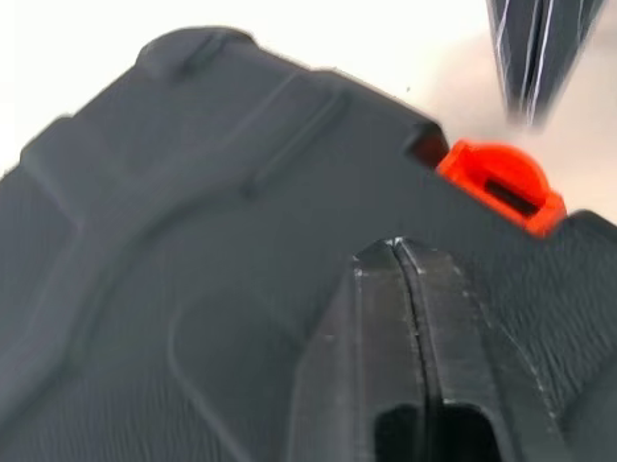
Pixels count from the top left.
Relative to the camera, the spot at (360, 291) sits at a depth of 7.2 cm.
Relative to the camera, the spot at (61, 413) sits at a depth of 11.9 cm.
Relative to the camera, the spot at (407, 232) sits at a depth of 11.3 cm.
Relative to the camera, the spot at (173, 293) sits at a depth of 12.3 cm.
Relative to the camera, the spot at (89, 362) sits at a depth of 12.2 cm.
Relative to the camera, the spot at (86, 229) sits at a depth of 14.5 cm.
